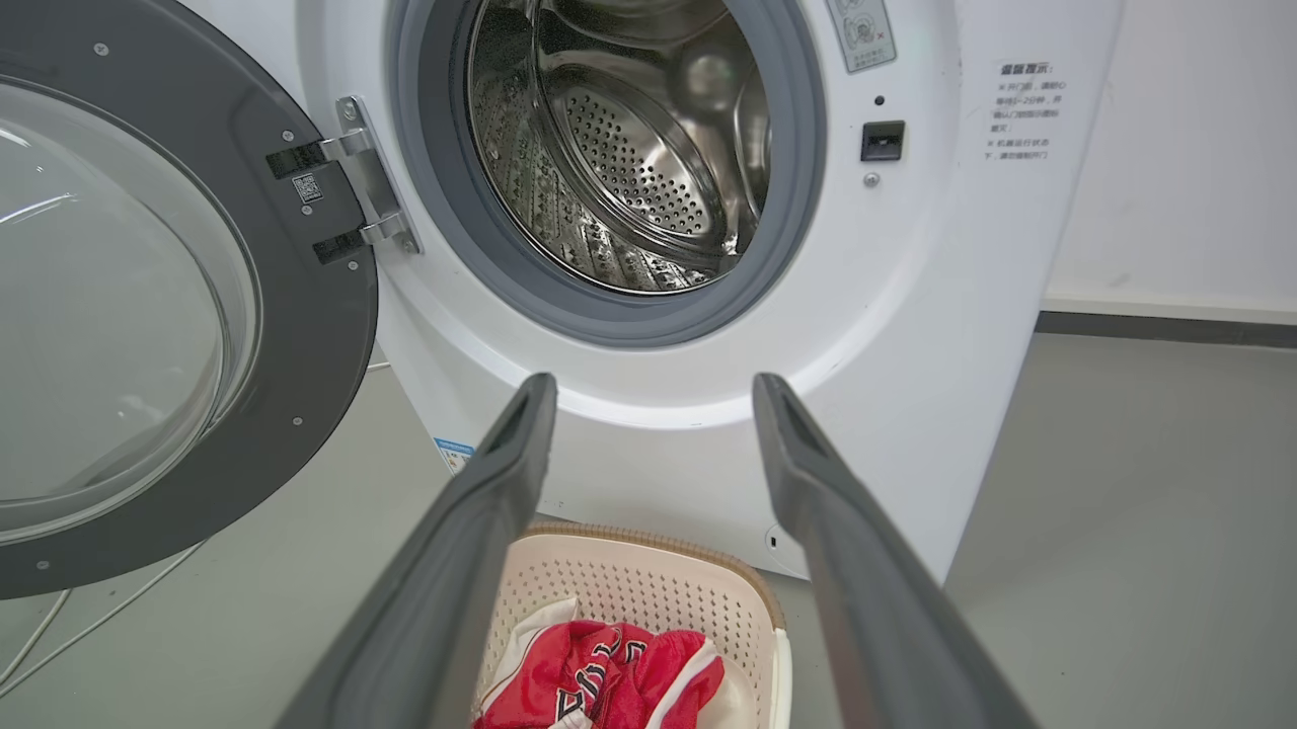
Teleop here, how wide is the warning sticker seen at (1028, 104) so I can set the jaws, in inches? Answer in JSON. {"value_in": 1.3}
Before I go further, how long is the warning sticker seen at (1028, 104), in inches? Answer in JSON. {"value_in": 1.8}
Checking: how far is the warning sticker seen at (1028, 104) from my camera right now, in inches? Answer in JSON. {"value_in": 9.5}
